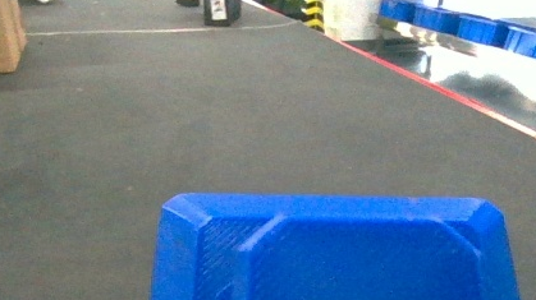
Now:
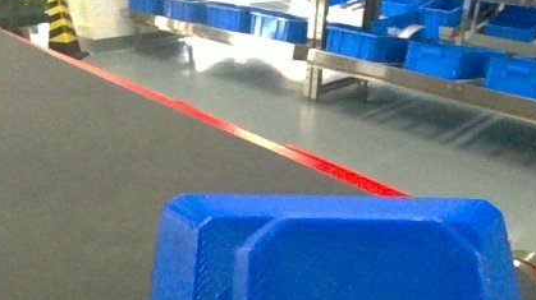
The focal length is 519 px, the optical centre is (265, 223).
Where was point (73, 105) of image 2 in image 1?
[374, 92]
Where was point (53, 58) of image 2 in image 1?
[348, 50]
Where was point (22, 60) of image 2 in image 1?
[322, 50]
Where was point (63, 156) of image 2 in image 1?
[375, 132]
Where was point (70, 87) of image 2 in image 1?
[368, 77]
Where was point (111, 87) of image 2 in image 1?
[405, 81]
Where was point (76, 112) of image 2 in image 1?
[377, 99]
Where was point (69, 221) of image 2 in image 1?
[395, 183]
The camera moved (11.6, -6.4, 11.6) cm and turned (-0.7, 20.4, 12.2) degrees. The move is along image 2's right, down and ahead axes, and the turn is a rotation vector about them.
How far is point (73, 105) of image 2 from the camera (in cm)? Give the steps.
Same point in image 1: (374, 92)
Lens distortion: small
Corrected for the turn = (374, 92) rotated by (0.7, -20.4, -12.2) degrees = (157, 85)
Shift in x = 157 - 73 = 84 px
Pixels from centre = 157 - 265 = -108 px
Depth = (focal length · move right - pixels from centre · move ahead) / shift = (519 · 11.6 - (-108) · 11.6) / 84 = (6020.4 - (-1252.8)) / 84 = 7273.2 / 84 = 86.6 cm
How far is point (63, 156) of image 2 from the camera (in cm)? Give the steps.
Same point in image 1: (375, 132)
Lens distortion: small
Corrected for the turn = (375, 132) rotated by (0.7, -20.4, -12.2) degrees = (167, 124)
Shift in x = 167 - 63 = 104 px
Pixels from centre = 167 - 265 = -98 px
Depth = (focal length · move right - pixels from centre · move ahead) / shift = (519 · 11.6 - (-98) · 11.6) / 104 = (6020.4 - (-1136.8)) / 104 = 7157.2 / 104 = 68.8 cm
